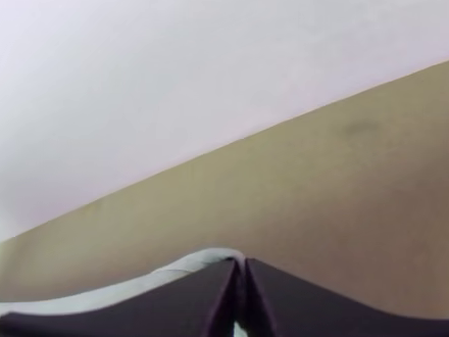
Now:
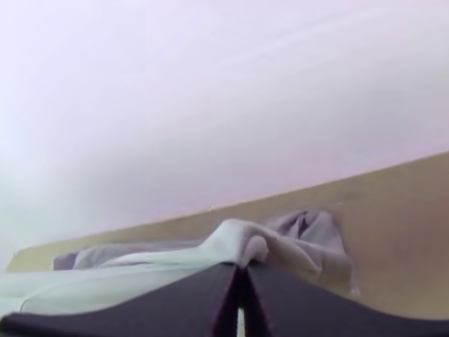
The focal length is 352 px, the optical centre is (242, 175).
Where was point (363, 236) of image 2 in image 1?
[403, 203]
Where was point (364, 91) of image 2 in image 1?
out of view
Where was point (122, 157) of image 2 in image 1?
[0, 124]
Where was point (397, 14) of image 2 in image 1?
out of view
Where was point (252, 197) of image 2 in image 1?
[192, 152]
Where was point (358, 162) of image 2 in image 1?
[364, 68]
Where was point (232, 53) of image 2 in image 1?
out of view
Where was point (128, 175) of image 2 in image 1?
[14, 148]
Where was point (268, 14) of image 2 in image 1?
out of view
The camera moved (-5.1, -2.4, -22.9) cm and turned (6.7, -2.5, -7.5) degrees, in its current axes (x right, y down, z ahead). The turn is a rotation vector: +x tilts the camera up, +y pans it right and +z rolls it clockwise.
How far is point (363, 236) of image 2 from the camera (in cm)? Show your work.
Same point in image 1: (403, 203)
Lens distortion: too large to triangulate
Depth by eye ≈ 41.7 cm
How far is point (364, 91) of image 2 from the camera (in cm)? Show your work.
Same point in image 1: out of view, so can't triangulate
Depth by eye ≈ 43.7 cm
